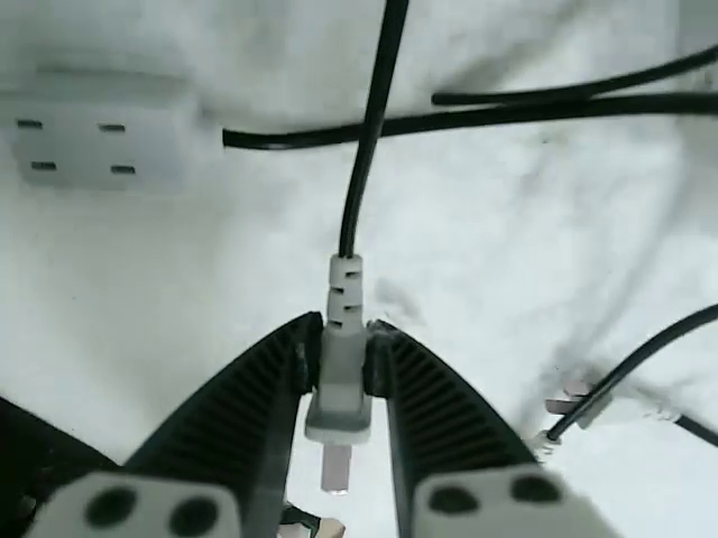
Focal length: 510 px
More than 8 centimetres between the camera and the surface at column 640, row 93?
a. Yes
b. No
a
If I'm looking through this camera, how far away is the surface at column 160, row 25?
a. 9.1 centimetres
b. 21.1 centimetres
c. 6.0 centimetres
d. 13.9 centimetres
d
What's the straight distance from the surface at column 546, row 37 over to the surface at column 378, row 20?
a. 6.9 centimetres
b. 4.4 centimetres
b
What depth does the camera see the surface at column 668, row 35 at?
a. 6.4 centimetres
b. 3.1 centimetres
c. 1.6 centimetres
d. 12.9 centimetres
d
